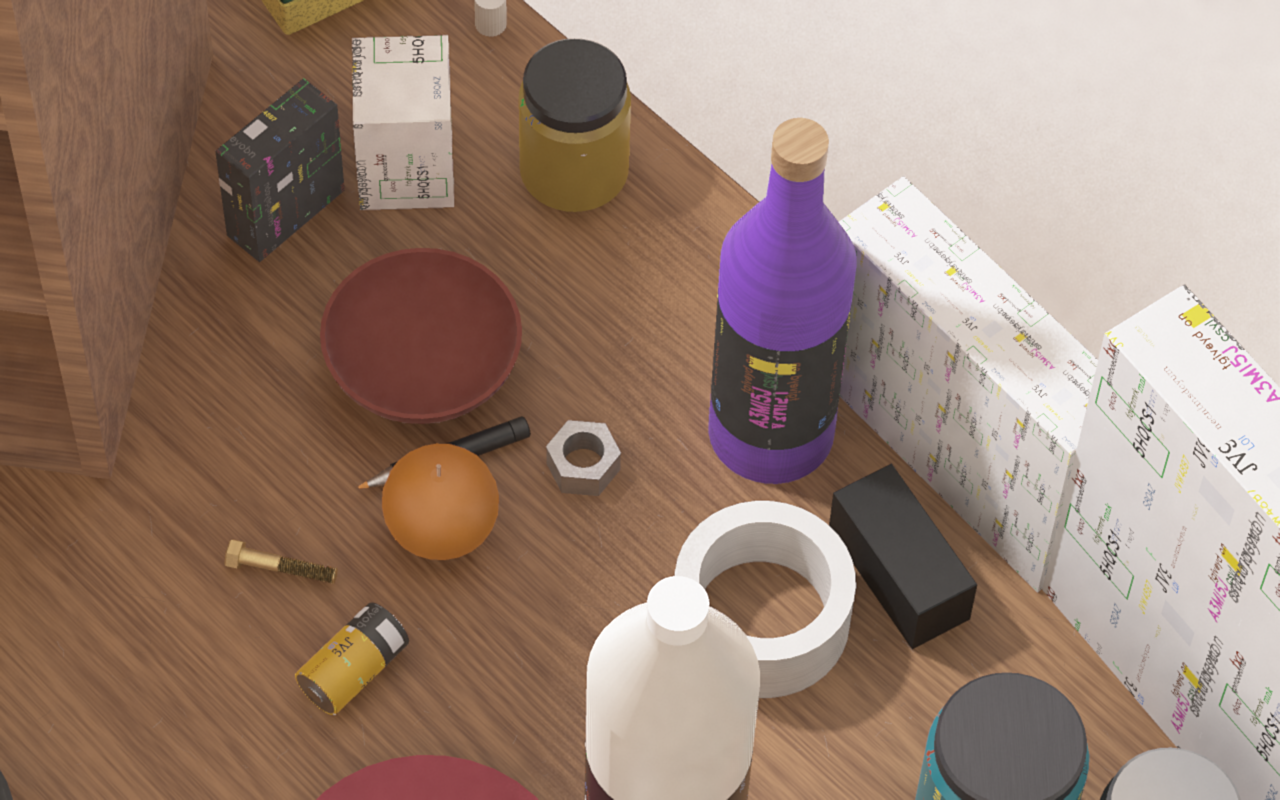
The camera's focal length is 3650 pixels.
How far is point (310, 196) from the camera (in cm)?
225.1
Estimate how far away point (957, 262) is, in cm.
207.0
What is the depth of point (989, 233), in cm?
306.5
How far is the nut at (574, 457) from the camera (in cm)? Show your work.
Real span ≈ 4.4 cm
Opposite edges: (546, 455), (620, 461)
Span in pixels = √((620 − 546)² + (461 − 455)²) = 74 px
Distance = focal length × real span ÷ span in pixels = 3650 × 4.4 ÷ 74 = 217.0 cm
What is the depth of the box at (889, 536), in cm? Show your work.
Real span ≈ 10.3 cm
Opposite edges: (852, 483), (952, 628)
Span in pixels = √((952 − 852)² + (628 − 483)²) = 176 px
Distance = focal length × real span ÷ span in pixels = 3650 × 10.3 ÷ 176 = 213.6 cm
